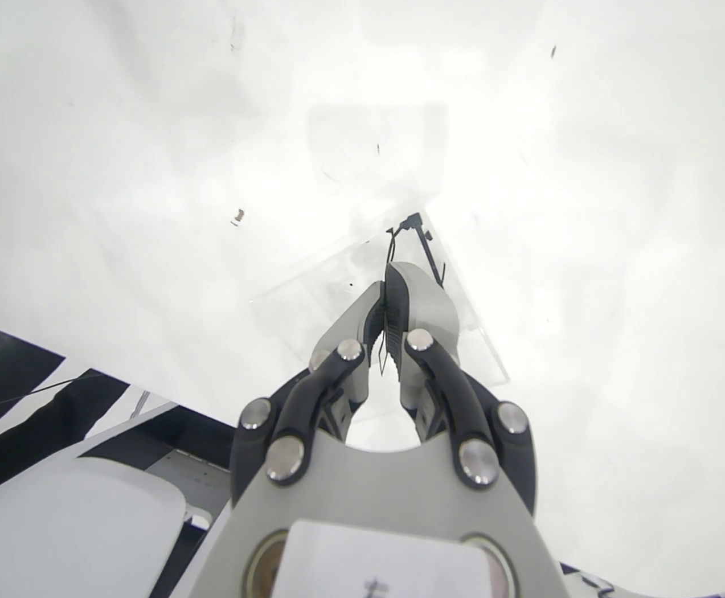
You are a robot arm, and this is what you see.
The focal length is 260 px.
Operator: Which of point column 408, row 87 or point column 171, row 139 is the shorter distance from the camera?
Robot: point column 408, row 87
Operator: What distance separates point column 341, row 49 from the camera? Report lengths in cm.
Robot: 10.1cm
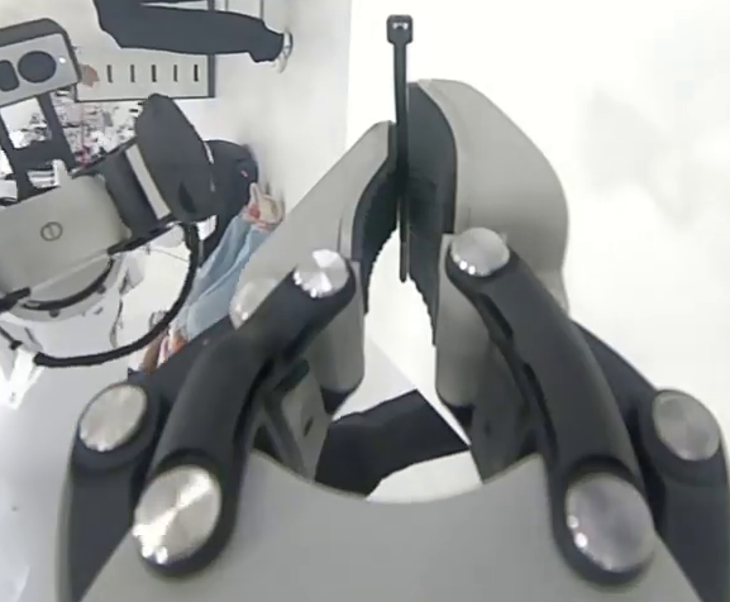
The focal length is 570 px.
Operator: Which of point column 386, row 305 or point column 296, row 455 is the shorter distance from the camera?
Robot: point column 296, row 455
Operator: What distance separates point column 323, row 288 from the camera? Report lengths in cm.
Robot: 8.7cm
